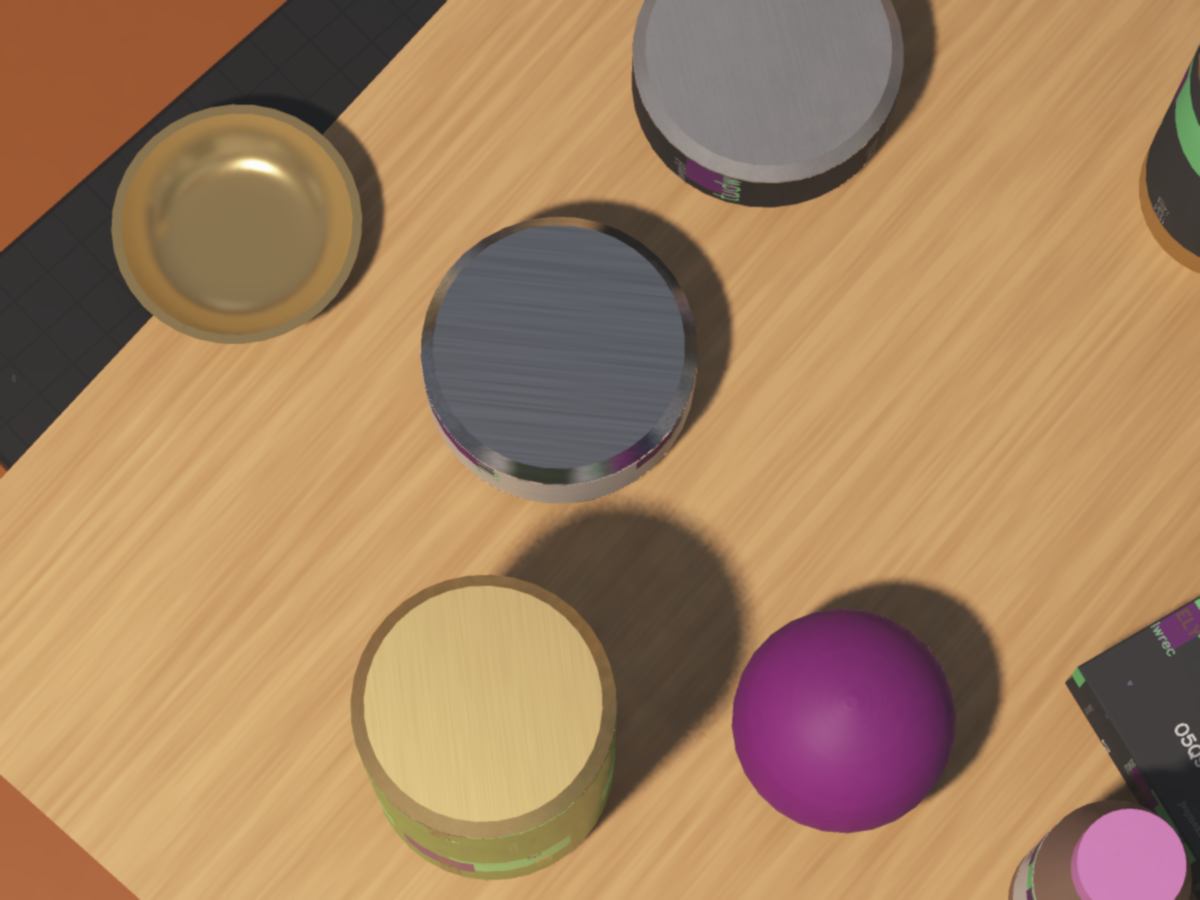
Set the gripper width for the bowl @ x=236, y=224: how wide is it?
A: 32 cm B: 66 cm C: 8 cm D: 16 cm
C
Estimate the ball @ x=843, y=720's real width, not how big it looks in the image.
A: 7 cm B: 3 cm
A
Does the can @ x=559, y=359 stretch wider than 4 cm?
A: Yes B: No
A
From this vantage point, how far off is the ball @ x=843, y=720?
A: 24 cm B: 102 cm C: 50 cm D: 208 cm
B
